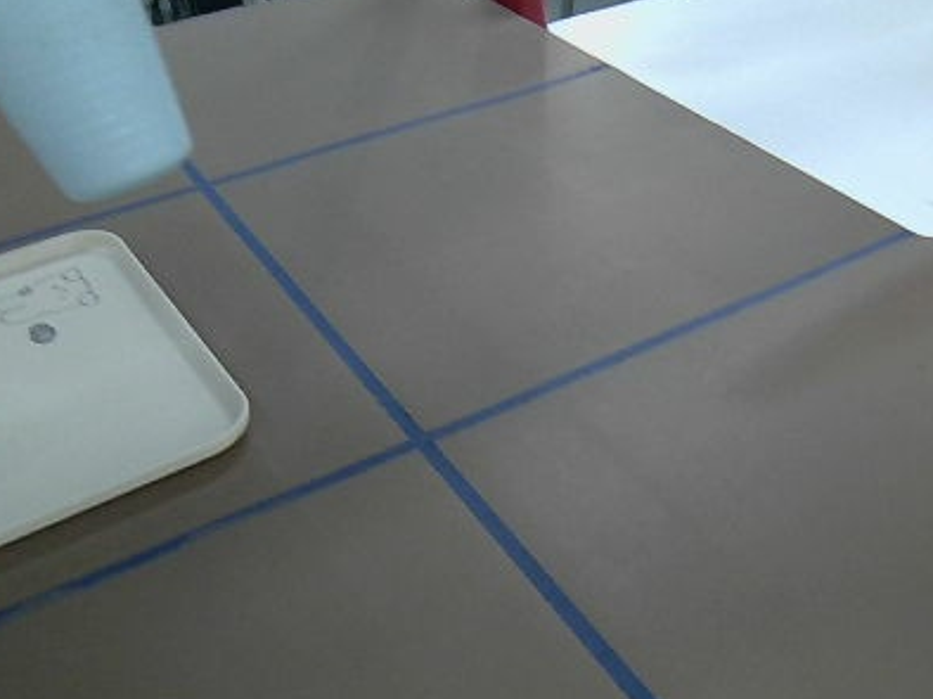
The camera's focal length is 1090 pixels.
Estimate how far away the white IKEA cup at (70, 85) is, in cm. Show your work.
Actual span ≈ 7.9 cm
Edges: (3, 111), (159, 53)
Span in the image = √((159 - 3)² + (111 - 53)²) = 166 px
Depth = focal length × actual span / span in the image = 1090 × 7.9 / 166 = 51.9 cm
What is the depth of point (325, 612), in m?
0.54
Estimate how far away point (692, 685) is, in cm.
50.3
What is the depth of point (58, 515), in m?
0.59
